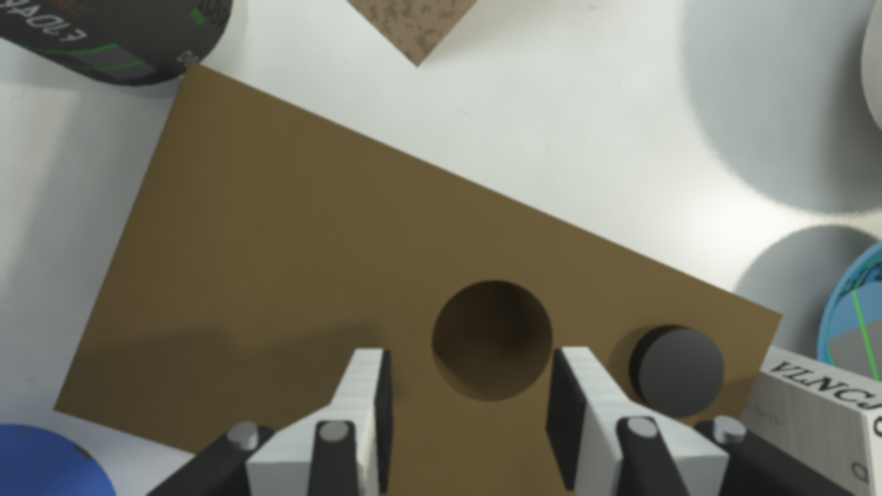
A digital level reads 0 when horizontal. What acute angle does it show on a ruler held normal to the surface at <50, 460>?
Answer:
around 3 degrees
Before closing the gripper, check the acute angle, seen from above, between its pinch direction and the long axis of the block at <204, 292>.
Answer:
around 22 degrees
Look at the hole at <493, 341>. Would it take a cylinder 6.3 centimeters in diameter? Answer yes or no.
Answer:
no
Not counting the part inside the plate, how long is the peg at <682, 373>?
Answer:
around 0.7 centimeters
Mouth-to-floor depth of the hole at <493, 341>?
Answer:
around 3.1 centimeters
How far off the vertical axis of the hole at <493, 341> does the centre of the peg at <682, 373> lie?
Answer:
around 6.2 centimeters
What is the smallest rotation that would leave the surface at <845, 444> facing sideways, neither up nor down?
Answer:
around 0 degrees
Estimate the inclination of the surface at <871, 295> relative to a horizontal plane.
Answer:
around 0 degrees
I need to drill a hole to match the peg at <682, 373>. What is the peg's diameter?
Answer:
around 2.9 centimeters
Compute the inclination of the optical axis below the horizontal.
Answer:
around 82 degrees
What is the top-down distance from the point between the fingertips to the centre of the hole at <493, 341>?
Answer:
around 1.3 centimeters
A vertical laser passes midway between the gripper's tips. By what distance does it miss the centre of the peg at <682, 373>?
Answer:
around 7.4 centimeters
